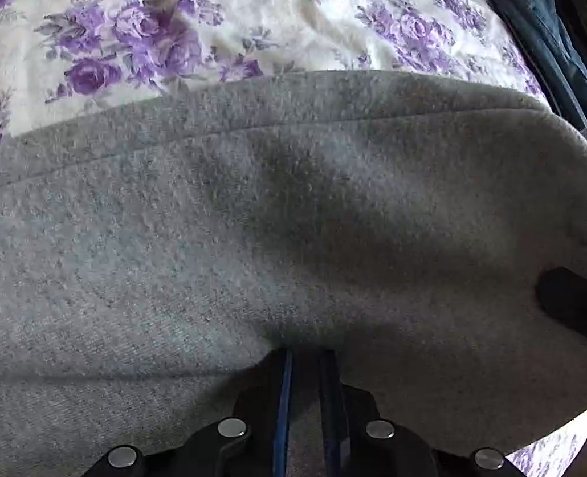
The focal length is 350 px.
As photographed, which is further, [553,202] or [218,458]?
[553,202]

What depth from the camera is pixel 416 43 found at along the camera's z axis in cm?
18.1

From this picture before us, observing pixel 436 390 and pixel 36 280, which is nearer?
pixel 36 280

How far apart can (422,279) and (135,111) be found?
112mm

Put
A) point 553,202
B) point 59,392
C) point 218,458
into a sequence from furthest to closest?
point 553,202
point 59,392
point 218,458

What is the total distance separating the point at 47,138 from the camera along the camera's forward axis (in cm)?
9.2

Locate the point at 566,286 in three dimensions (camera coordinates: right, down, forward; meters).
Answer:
(0.101, 0.015, 0.100)

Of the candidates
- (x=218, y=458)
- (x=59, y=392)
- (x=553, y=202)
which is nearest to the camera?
(x=218, y=458)

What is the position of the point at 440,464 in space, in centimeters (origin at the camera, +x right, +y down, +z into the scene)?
(3.4, 5.2, 6.3)

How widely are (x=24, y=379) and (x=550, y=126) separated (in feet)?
0.662

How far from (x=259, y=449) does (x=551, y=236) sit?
0.123 m

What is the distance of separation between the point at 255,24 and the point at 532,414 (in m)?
0.201

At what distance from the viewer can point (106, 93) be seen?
0.354 feet

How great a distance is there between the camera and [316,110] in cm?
10.9

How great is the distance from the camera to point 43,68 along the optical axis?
96 millimetres

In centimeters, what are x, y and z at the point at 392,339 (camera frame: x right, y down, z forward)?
(3.4, 3.4, 11.3)

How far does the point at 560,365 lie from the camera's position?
0.322 ft

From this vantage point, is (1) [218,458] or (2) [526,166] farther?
(2) [526,166]

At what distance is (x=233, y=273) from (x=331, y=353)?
1.63 inches

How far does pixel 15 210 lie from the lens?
0.085 m

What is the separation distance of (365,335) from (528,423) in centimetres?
7.8

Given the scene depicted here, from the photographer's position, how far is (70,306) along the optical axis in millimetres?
87

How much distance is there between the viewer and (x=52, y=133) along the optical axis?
9.3 centimetres
